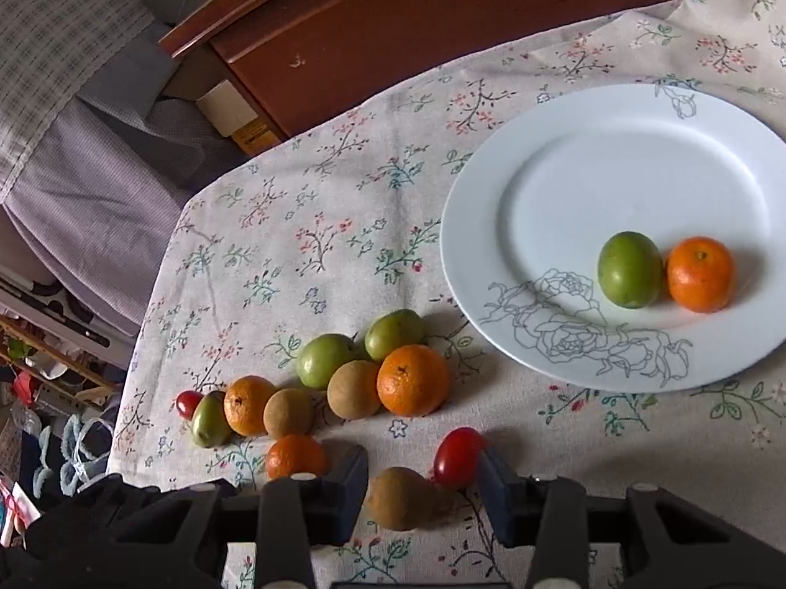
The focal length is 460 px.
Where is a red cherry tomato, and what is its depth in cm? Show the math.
Pixel: (458, 457)
Endpoints: (446, 488), (470, 427)
Apparent size = √((470 − 446)² + (488 − 427)²) = 66 px
Physical size ≈ 2.7 cm
Depth = focal length × physical size / apparent size = 460 × 2.7 / 66 = 18.8 cm
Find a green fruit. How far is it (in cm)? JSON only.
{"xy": [630, 269], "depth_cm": 17.2}
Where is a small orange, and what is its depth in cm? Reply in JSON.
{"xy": [700, 274], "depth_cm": 15.9}
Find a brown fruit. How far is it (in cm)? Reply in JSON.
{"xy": [400, 497], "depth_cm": 17.9}
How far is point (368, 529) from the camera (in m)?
0.200
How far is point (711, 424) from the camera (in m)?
0.156
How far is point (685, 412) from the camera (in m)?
0.164
